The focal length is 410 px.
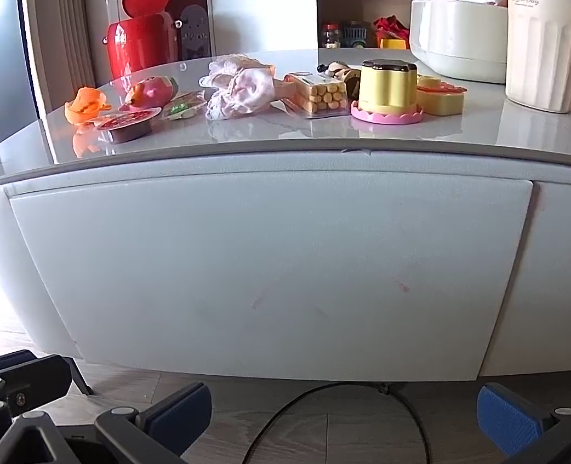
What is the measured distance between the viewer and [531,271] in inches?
11.30

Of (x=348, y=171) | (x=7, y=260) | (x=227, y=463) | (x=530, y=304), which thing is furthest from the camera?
(x=227, y=463)

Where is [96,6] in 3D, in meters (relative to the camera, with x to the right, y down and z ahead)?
(-0.810, -0.952, 1.381)

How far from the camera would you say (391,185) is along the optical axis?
26.8 cm

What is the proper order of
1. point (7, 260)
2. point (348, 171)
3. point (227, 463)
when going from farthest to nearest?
point (227, 463)
point (7, 260)
point (348, 171)

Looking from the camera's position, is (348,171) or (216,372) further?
(216,372)

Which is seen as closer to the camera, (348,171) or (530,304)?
(348,171)

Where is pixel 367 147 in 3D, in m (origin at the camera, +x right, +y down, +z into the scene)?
(0.052, -0.056, 0.258)

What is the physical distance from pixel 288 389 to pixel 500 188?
1.375 ft

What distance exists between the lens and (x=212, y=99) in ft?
1.053

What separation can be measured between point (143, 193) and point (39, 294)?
205 mm

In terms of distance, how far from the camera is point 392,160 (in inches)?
10.19

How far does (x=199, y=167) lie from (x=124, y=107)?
14.3cm

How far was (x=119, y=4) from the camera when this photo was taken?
1.355m

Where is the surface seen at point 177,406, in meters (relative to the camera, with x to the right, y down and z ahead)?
(-0.031, 0.046, 0.102)

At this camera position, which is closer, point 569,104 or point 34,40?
point 569,104

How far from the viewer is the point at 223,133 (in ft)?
0.952

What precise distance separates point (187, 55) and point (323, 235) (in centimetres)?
178.0

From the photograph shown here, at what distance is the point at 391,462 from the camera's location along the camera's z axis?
0.438 meters

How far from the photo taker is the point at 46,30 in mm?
1195

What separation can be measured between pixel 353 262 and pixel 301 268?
0.134 ft

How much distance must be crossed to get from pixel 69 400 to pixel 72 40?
4.583 ft

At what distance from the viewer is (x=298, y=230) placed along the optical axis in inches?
11.70
